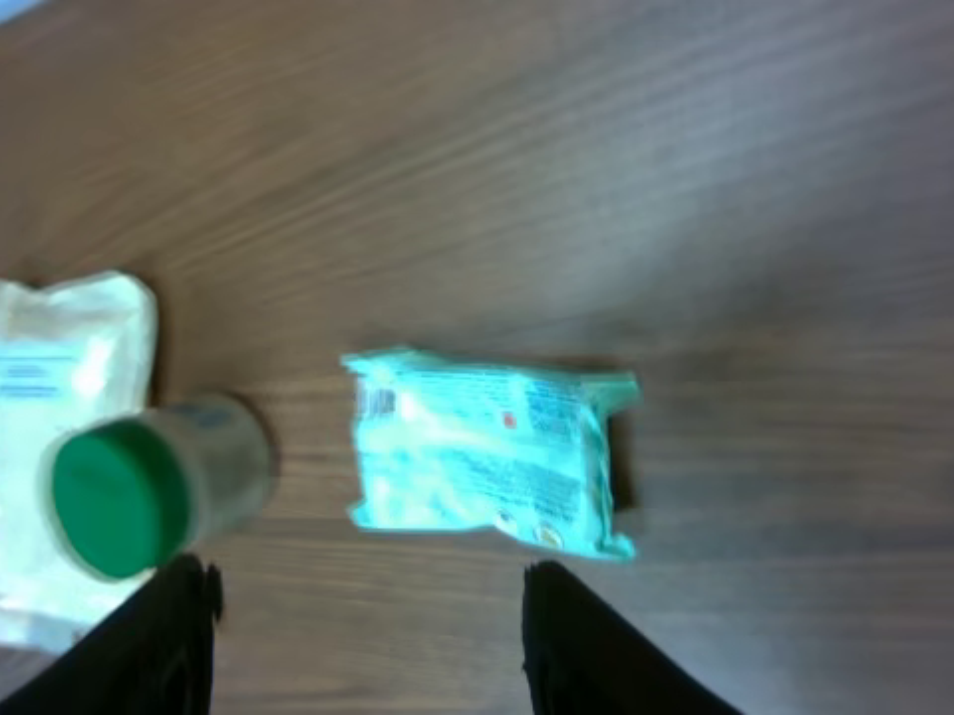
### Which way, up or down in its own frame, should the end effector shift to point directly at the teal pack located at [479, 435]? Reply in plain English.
For pointing at the teal pack located at [479, 435], the required vertical shift in gripper coordinates is down.

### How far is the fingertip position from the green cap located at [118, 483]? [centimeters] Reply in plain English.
The distance from the fingertips to the green cap located at [118, 483] is 19.9 cm.

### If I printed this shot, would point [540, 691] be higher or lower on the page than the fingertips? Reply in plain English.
Point [540, 691] is lower in the shot.

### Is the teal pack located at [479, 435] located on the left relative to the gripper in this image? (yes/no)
no

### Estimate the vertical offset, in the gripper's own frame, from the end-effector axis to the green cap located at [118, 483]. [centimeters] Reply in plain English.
The gripper's vertical error to the green cap located at [118, 483], expressed in its own frame, is 8.5 cm down.

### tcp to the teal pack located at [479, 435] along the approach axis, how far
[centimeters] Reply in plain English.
The axial distance from the jaws to the teal pack located at [479, 435] is 14.7 cm.

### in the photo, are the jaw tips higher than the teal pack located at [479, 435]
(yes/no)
No.

